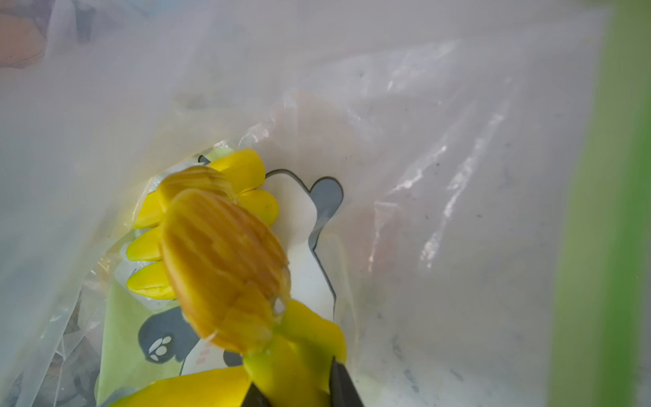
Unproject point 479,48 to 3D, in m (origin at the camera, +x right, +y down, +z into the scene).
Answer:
(0.090, -0.085, 0.174)

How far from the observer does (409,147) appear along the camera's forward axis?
0.187m

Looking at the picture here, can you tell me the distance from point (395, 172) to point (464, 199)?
1.79 inches

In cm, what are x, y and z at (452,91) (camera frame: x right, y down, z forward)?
(7.8, -6.4, 17.8)

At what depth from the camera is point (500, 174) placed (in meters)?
0.158

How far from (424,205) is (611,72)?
0.098m

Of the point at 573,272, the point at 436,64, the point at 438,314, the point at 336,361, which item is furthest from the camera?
the point at 436,64

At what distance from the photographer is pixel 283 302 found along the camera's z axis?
0.253ft

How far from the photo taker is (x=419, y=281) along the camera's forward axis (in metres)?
0.171

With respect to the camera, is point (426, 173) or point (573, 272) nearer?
point (573, 272)

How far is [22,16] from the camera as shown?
18.63 inches

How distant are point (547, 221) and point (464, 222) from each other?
36mm

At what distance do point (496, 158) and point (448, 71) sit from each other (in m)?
0.061

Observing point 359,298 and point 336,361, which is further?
point 359,298

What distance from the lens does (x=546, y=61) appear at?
156 mm

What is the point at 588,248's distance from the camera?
0.443 ft

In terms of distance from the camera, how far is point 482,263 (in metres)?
0.156

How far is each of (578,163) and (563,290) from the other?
5.7 cm

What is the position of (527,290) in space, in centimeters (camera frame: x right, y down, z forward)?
(10.2, 4.2, 14.4)

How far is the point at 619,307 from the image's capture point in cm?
12.6

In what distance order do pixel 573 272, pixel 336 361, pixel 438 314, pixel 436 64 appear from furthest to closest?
1. pixel 436 64
2. pixel 438 314
3. pixel 573 272
4. pixel 336 361

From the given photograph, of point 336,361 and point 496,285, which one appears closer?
point 336,361
